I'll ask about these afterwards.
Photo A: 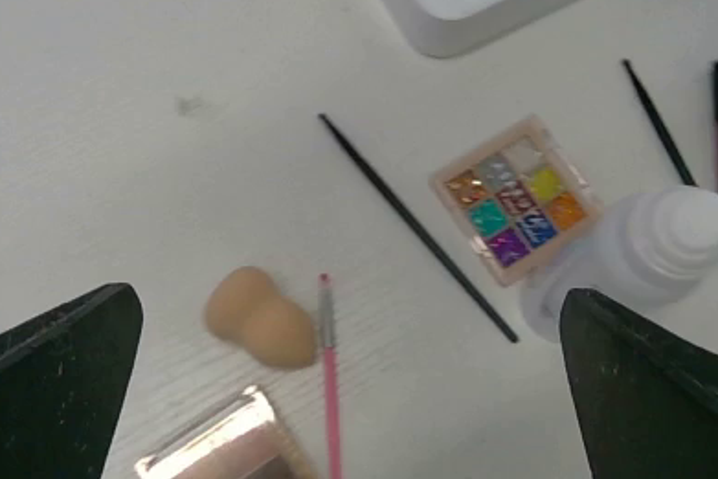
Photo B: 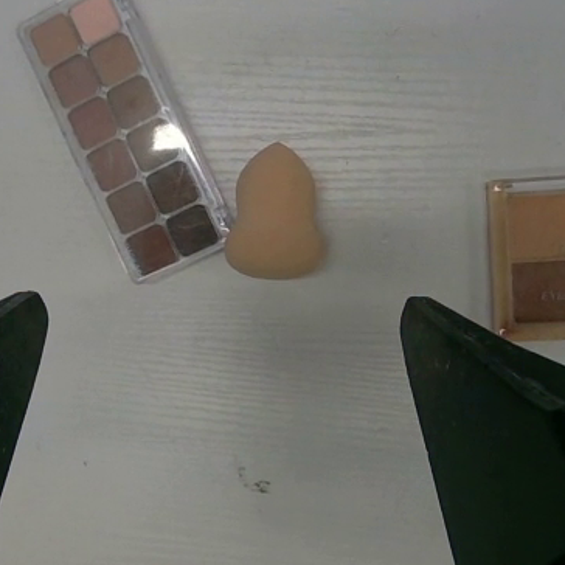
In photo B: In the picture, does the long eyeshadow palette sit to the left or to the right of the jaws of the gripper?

left

